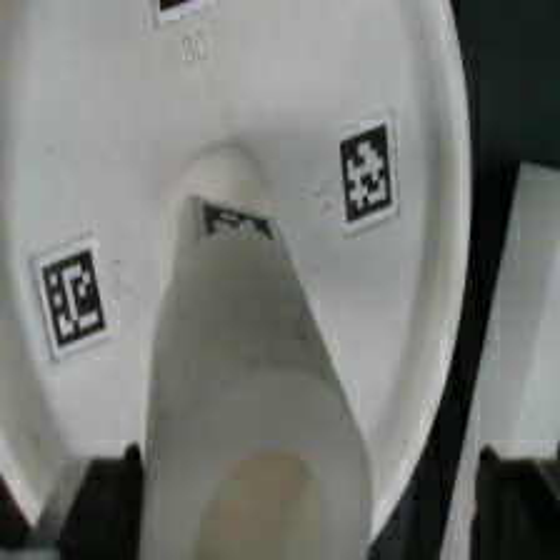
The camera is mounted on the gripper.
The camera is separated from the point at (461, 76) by 164 millimeters.
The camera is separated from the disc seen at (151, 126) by 155 millimeters.
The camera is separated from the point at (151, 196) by 159 millimeters.
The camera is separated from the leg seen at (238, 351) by 69 millimeters.
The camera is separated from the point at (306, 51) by 158 millimeters.
